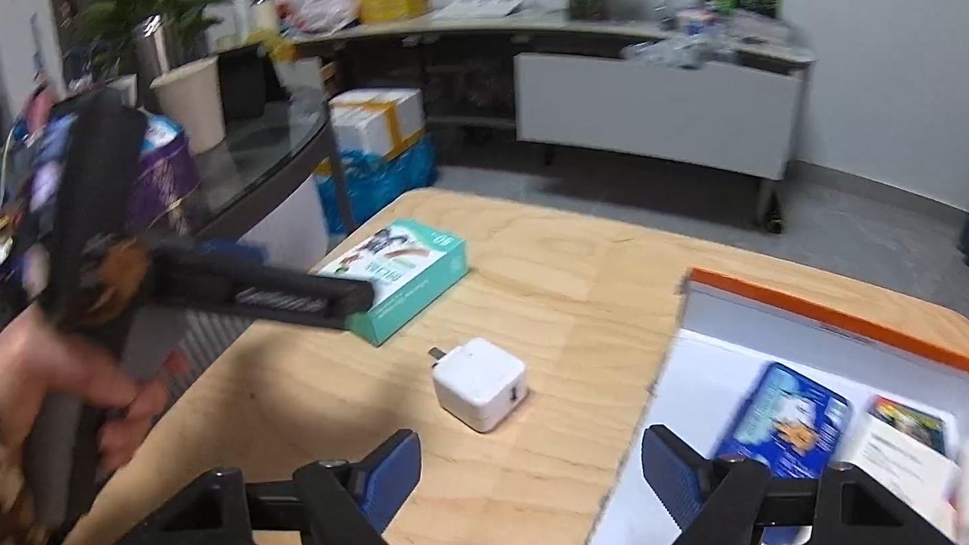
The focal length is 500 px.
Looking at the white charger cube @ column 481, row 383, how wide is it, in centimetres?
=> 5.0
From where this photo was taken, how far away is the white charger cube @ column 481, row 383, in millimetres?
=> 263
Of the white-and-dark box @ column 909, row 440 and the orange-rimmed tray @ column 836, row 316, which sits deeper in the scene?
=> orange-rimmed tray
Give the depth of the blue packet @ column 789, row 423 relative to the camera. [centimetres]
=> 22.4
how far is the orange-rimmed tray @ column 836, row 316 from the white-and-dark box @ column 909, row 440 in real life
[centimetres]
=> 10.6
